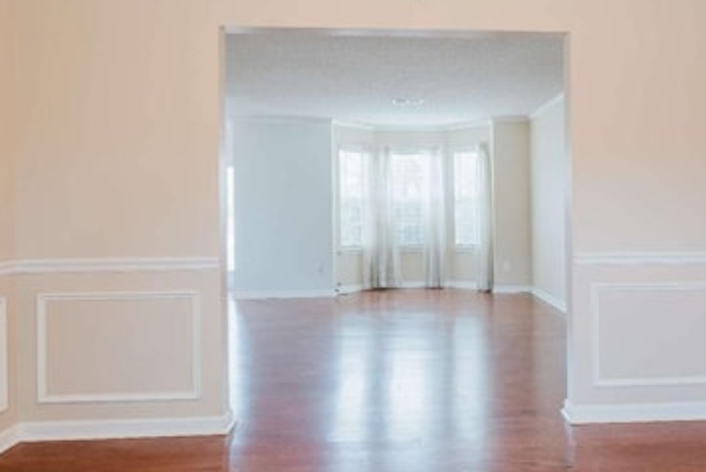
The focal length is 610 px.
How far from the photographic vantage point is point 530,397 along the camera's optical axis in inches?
154

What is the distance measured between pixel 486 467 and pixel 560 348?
2.58 m

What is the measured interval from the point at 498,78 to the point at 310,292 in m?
4.44

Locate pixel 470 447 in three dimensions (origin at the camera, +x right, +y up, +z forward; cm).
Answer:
(62, -108, 315)

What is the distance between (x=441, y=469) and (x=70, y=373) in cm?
206

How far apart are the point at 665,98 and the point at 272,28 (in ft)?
7.49

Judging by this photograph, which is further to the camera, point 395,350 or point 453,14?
point 395,350

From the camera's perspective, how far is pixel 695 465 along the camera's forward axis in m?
2.81

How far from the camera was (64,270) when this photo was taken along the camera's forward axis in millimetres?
3521

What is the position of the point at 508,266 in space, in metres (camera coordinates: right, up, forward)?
(2.30, -0.44, 8.78)

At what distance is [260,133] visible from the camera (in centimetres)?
892

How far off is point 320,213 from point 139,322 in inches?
220

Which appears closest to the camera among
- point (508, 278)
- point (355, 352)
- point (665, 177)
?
point (665, 177)

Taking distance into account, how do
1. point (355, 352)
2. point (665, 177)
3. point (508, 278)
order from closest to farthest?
point (665, 177)
point (355, 352)
point (508, 278)

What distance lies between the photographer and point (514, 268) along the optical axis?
8.78 meters

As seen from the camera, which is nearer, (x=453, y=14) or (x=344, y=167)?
(x=453, y=14)

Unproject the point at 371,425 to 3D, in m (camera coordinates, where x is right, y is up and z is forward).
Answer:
(0.12, -1.07, 3.55)

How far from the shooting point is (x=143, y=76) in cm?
344

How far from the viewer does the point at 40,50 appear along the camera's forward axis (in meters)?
3.46

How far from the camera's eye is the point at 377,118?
344 inches

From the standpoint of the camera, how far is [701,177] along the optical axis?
332 centimetres

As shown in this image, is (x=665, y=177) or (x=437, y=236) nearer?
(x=665, y=177)

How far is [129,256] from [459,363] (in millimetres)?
2600
